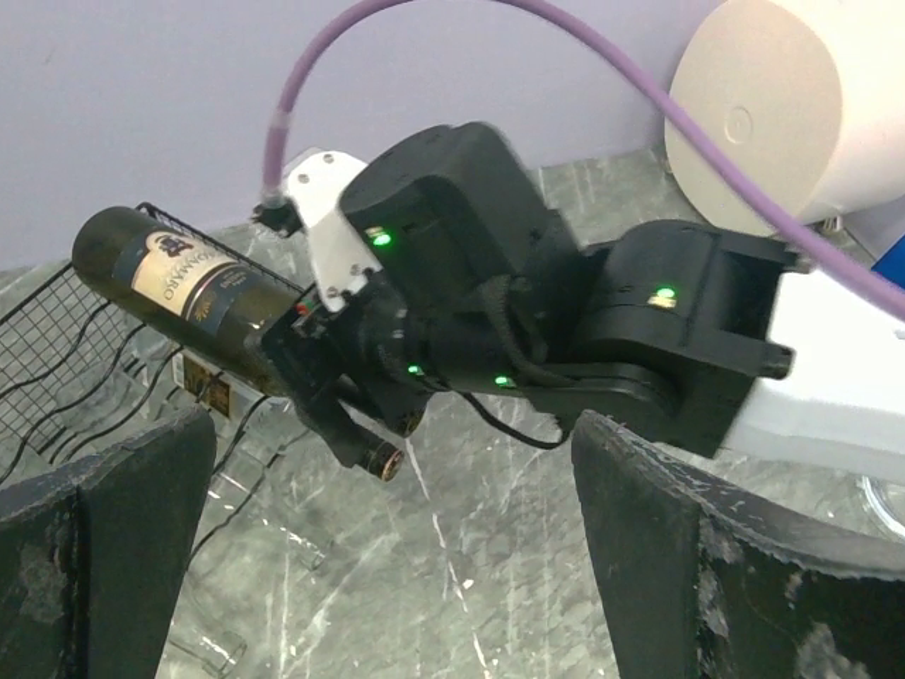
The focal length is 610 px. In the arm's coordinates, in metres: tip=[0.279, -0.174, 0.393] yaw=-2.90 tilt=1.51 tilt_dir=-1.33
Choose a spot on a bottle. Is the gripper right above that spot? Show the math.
Bottle: at (170, 279)
Where the gripper would land: (372, 660)
Offset right in the image ≈ -0.156 m
Offset up in the image ≈ 0.212 m
Image right, in the arm's axes = (cos(yaw), sin(yaw)) = (cos(-2.90), sin(-2.90)) = (-0.971, -0.239)
Image up, in the arm's axes = (-sin(yaw), cos(yaw)) = (0.239, -0.971)
Move = offset right × image right + offset up × image up = -0.156 × (-0.971, -0.239) + 0.212 × (0.239, -0.971) = (0.202, -0.169) m
Target = tip + move = (0.279, -0.174) + (0.202, -0.169) = (0.481, -0.343) m
Distance to move = √(0.202² + (-0.169)²) = 0.263 m
Lined up (within 0.02 m)? 0.263 ≥ 0.02, so no
